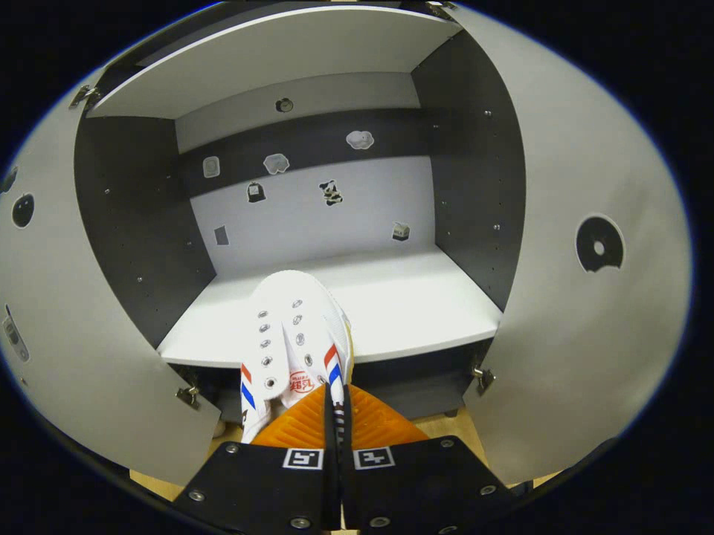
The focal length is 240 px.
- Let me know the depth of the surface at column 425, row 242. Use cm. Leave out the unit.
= 68.8
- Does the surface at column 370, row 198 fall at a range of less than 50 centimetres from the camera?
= No.
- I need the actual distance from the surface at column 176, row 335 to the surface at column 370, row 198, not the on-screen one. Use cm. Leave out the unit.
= 61.0
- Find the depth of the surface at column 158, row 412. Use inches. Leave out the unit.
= 9.4
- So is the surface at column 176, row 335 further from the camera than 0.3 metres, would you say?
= Yes.
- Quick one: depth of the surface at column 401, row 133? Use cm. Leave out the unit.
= 52.7
